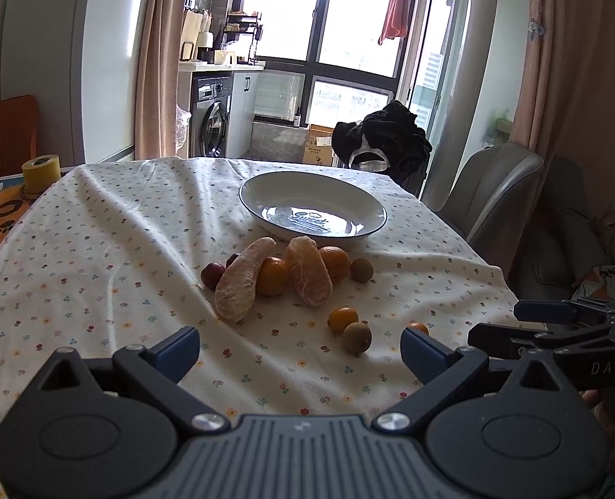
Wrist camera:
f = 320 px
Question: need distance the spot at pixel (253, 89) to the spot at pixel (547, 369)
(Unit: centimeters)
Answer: 290.0

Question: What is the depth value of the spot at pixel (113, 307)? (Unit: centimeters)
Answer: 25.2

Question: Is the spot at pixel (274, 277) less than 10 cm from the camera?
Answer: No

